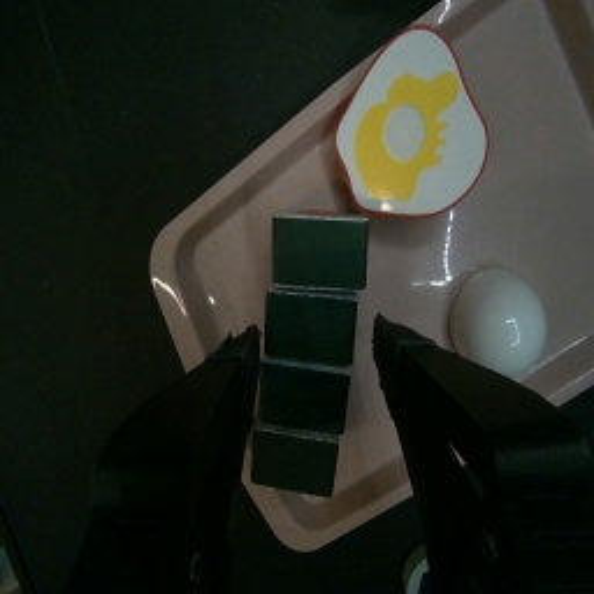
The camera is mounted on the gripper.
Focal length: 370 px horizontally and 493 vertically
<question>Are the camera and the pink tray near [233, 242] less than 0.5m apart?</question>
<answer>yes</answer>
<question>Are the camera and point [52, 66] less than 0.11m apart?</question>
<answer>no</answer>
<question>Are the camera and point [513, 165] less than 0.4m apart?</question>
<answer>yes</answer>
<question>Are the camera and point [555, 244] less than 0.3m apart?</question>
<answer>yes</answer>
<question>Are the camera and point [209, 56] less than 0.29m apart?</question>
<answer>yes</answer>
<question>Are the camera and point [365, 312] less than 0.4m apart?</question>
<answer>yes</answer>
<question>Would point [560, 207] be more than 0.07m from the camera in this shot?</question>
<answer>yes</answer>
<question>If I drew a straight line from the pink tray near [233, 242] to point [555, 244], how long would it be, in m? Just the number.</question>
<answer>0.155</answer>
